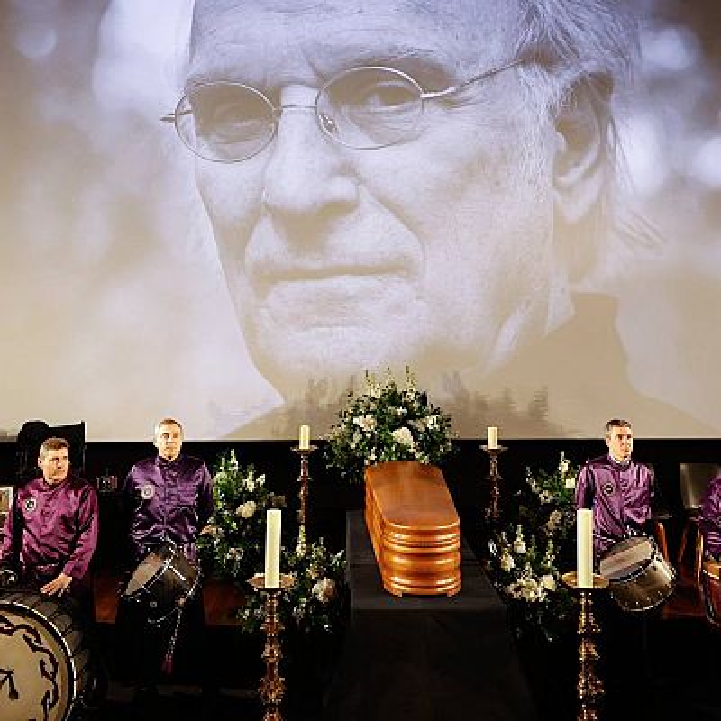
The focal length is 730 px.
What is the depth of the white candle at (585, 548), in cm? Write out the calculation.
Opposite edges: (584, 508), (585, 588)
Physical size ≈ 31.0 cm
Size in pixels = √((585 − 584)² + (588 − 508)²) = 80 px
Distance from the camera = focal length × physical size ÷ size in pixels = 730 × 31.0 ÷ 80 = 282.9 cm
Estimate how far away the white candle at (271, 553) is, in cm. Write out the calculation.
Opposite edges: (273, 508), (271, 589)
Physical size ≈ 30.9 cm
Size in pixels = √((273 − 271)² + (589 − 508)²) = 81 px
Distance from the camera = focal length × physical size ÷ size in pixels = 730 × 30.9 ÷ 81 = 278.5 cm
